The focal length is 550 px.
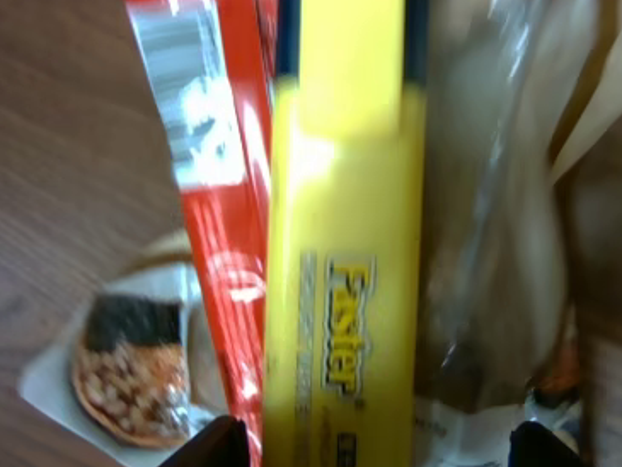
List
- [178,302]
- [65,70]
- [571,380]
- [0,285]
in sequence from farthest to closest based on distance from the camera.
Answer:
[0,285], [65,70], [178,302], [571,380]

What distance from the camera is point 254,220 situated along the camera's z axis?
10.1cm

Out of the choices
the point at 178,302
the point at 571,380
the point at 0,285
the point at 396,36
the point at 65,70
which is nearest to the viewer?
the point at 396,36

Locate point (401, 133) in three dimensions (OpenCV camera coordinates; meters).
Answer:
(0.014, -0.015, 0.084)

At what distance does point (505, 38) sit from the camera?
9.2 centimetres

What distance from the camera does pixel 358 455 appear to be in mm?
88

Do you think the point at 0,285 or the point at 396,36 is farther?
the point at 0,285

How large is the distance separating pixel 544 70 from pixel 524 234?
2.9 cm

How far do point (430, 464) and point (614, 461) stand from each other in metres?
0.046

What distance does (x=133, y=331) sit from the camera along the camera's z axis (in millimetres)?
145

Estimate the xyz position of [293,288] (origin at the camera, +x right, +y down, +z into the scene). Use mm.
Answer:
(-2, 9, 89)

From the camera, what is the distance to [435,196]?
0.093 m

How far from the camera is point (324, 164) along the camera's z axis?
86 mm

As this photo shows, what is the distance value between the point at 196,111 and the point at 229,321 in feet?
0.127

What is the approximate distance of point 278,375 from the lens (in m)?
0.090

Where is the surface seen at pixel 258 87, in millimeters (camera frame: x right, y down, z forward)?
(-9, -25, 97)

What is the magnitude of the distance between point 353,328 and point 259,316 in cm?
2.3

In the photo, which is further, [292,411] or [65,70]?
[65,70]

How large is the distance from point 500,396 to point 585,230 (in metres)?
0.042

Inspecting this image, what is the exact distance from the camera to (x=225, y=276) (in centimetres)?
10.5

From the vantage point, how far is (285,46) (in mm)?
86

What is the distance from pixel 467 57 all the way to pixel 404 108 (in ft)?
0.056
